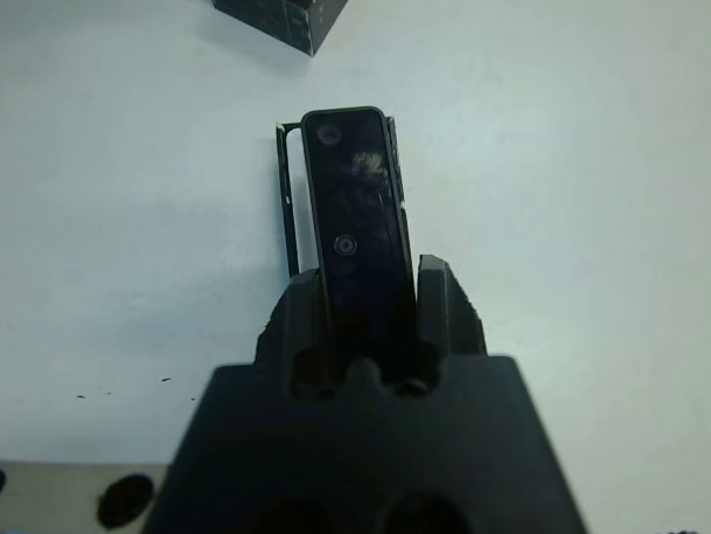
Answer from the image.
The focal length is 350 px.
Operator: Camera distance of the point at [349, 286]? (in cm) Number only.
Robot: 10.9
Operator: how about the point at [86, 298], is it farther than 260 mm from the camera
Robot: No
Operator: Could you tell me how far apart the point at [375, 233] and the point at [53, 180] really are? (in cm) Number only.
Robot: 15.5
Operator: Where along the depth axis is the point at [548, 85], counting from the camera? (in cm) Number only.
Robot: 17.3
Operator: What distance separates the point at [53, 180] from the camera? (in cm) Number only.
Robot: 16.3
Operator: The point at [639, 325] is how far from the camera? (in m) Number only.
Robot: 0.158
